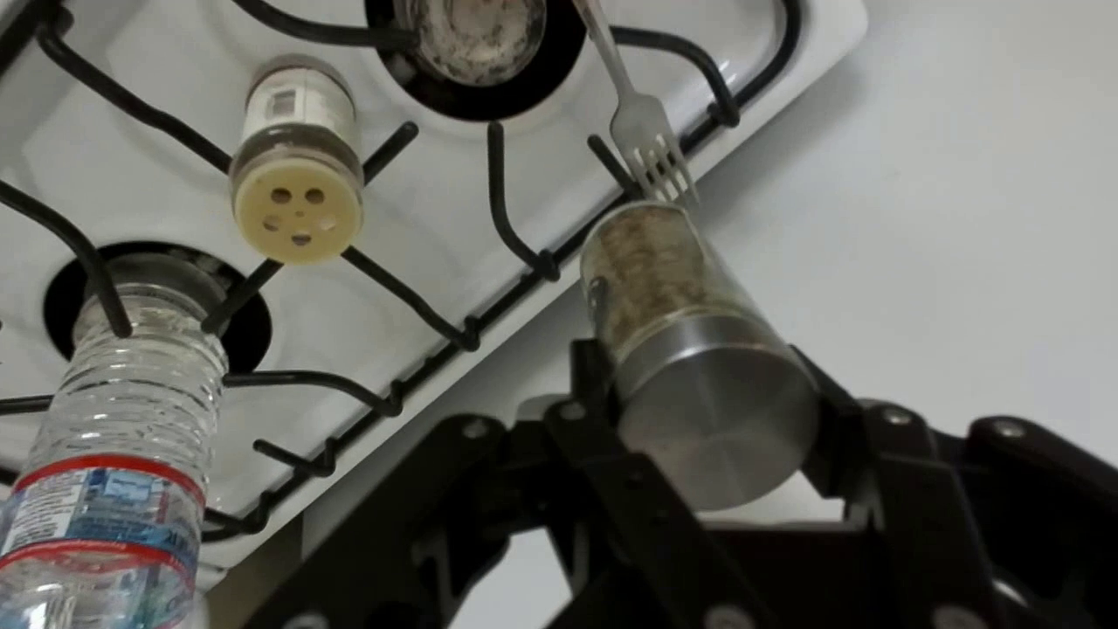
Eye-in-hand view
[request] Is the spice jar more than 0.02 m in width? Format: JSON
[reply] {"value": true}
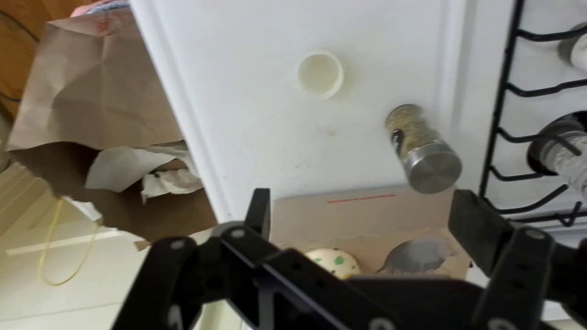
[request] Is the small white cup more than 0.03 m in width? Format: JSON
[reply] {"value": true}
